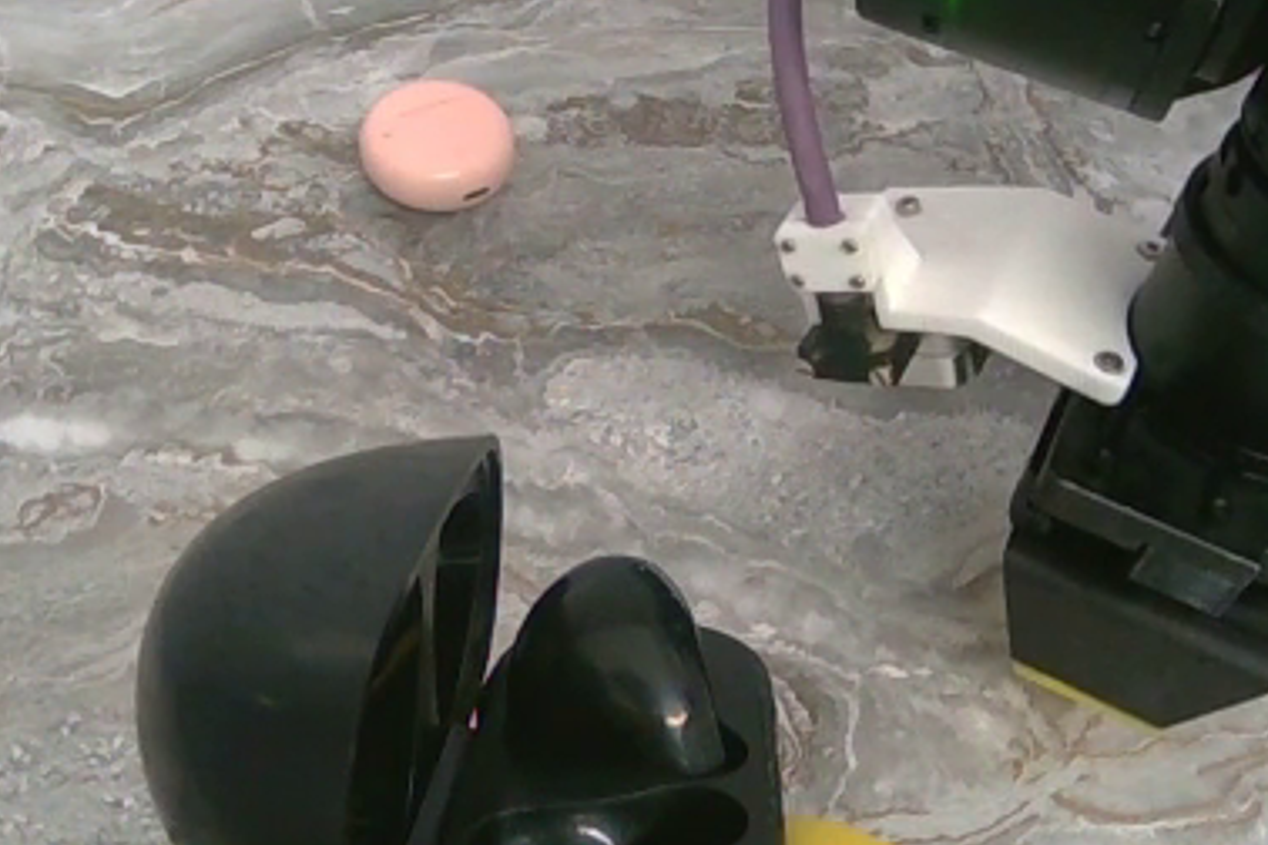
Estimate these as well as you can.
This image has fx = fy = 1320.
> For my lab report, what is the width of the small pink disc located at (437, 142)?
4.8 cm
> In this image, which is closer: the small pink disc located at (437, 142) or the lid located at (310, 672)?
The lid
